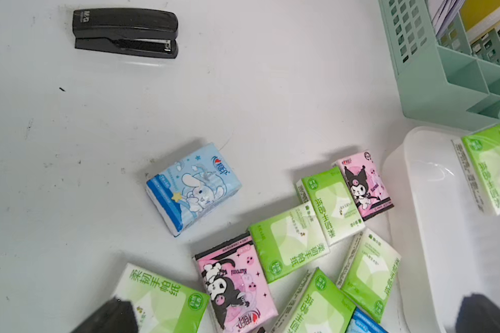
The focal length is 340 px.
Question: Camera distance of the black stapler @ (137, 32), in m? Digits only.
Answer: 0.36

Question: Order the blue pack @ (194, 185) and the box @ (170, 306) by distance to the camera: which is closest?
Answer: box

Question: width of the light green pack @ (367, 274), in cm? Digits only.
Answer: 6

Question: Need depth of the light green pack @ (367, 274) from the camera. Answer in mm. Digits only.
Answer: 357

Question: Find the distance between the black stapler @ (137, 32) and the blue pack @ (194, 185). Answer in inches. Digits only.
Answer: 7

